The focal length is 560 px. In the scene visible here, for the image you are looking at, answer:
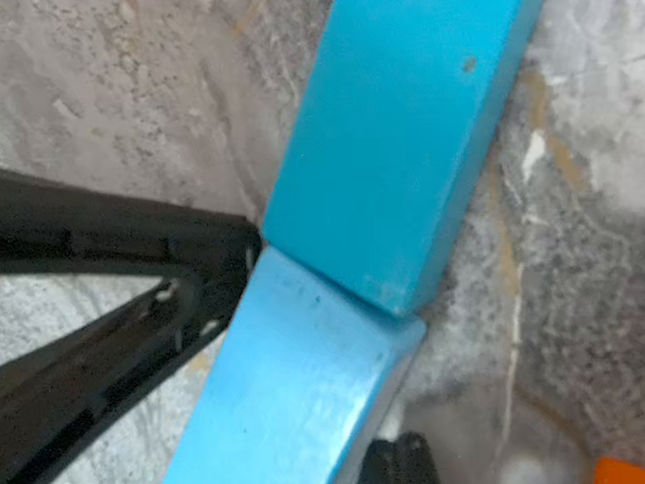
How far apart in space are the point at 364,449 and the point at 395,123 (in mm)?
50

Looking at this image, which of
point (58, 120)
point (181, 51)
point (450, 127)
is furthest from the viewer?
point (58, 120)

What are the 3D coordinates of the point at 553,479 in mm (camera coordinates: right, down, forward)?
(37, 34, 90)

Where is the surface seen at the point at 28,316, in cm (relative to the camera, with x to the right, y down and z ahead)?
(-7.1, 1.6, 15.4)

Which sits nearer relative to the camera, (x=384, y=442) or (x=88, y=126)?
(x=384, y=442)

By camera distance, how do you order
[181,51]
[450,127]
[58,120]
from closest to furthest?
[450,127], [181,51], [58,120]

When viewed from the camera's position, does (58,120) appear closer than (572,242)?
No

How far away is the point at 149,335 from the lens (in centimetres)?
9.9

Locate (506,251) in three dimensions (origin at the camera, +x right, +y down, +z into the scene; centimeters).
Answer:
(3.0, 0.1, 8.9)

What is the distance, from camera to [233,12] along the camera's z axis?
0.114m

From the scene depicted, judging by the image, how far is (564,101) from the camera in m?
0.082

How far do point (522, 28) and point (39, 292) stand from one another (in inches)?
5.09

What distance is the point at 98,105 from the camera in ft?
0.447

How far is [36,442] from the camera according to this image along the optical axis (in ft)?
0.288

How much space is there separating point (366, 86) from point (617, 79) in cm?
3.8

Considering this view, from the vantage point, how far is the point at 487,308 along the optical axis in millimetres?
92

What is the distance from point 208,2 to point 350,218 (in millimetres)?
62

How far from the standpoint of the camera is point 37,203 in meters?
0.081

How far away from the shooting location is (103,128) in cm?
13.6

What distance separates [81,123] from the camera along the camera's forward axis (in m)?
0.139

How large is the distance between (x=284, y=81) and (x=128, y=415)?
0.078 m
